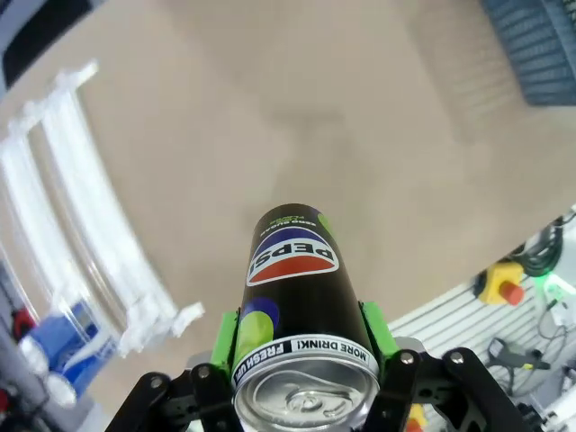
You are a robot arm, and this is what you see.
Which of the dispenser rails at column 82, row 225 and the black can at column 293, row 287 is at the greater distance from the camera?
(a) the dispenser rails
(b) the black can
(a) the dispenser rails

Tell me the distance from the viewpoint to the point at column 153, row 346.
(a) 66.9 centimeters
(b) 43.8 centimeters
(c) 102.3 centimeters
(b) 43.8 centimeters

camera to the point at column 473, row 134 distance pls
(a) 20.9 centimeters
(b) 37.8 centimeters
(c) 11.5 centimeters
(b) 37.8 centimeters

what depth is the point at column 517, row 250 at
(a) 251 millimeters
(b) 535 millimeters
(b) 535 millimeters

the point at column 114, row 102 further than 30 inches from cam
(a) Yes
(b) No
(b) No

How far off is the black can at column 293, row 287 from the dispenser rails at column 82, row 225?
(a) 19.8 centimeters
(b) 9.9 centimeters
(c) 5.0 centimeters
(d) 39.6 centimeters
(d) 39.6 centimeters

